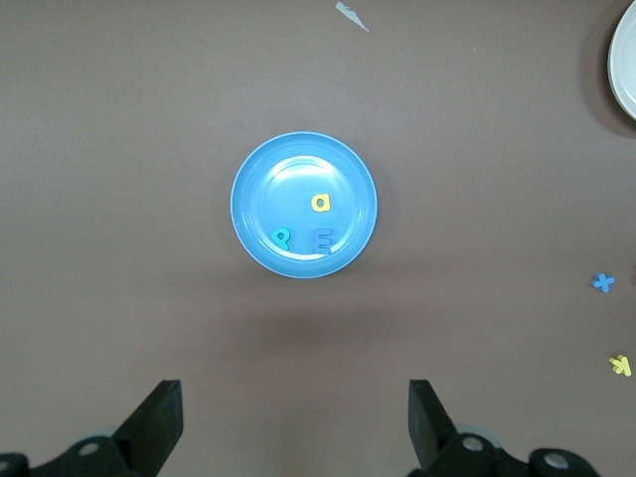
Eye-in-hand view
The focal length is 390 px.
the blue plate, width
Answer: 198mm.
